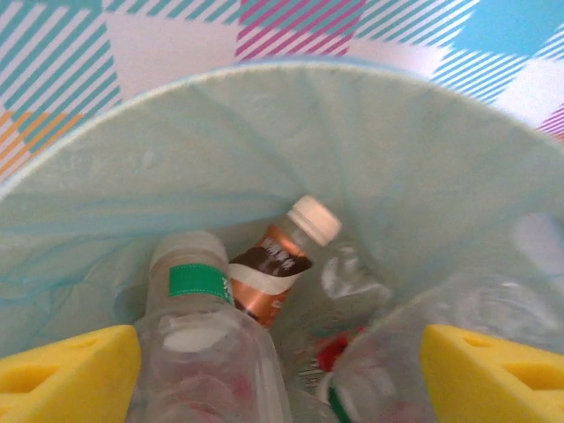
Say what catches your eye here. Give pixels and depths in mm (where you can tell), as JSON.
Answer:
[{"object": "white cap", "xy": [315, 220], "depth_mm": 198}, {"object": "bin", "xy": [106, 194], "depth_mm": 112}, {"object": "green label", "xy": [197, 279]}]

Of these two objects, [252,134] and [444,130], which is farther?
[444,130]

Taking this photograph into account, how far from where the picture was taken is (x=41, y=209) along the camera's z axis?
0.315 ft

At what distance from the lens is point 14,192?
9.1cm

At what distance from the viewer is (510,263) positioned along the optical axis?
0.600 ft

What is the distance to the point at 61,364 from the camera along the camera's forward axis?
6.9 centimetres

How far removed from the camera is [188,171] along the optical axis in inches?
5.33

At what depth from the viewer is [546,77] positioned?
12.83 inches

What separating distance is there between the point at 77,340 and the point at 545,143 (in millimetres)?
193

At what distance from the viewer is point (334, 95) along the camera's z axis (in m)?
0.157

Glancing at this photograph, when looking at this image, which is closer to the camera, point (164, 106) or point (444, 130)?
point (164, 106)

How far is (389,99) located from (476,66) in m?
0.202

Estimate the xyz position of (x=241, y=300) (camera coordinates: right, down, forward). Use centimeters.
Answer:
(-1.9, 4.9, 19.2)

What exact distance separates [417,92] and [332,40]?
128mm

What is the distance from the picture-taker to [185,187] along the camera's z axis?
0.458ft

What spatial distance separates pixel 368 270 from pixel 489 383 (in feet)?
0.557

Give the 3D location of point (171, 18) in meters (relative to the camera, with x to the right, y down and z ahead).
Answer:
(-0.071, -0.130, 0.230)

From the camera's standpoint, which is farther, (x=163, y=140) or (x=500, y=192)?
(x=500, y=192)
